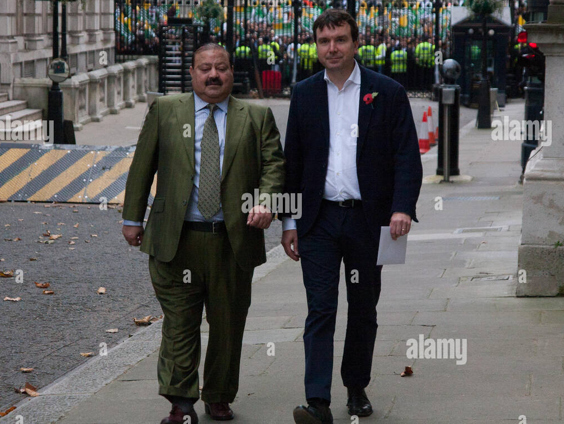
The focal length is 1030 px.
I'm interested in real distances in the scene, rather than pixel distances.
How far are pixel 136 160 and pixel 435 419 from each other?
181cm

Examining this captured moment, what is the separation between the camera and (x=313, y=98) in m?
4.74

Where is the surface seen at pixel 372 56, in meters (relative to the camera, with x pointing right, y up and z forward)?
(2.86, 4.90, 32.59)

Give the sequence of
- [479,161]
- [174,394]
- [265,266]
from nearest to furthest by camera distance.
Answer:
[174,394], [265,266], [479,161]

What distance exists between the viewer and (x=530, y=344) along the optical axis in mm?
5947

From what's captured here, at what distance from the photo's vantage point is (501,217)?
1150cm

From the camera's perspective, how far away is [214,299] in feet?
15.5

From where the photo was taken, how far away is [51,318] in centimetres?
724

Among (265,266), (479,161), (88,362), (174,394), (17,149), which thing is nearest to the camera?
(174,394)

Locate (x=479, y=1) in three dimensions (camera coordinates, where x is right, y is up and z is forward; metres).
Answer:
(5.06, 5.37, 26.54)

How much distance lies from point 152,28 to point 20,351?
28.6 meters

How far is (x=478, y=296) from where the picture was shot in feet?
24.1

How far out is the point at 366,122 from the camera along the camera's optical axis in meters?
4.69

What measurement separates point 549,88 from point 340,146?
3097 mm

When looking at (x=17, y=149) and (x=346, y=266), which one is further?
(x=17, y=149)

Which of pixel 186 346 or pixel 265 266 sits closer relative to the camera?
pixel 186 346

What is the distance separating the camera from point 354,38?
4733 millimetres

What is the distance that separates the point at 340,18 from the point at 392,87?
0.41m

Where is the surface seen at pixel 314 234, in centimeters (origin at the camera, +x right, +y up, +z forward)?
(15, -10, 469)

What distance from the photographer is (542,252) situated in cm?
710

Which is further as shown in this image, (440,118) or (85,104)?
(85,104)

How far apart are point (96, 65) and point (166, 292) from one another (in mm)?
27330

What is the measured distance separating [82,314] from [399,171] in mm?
3477
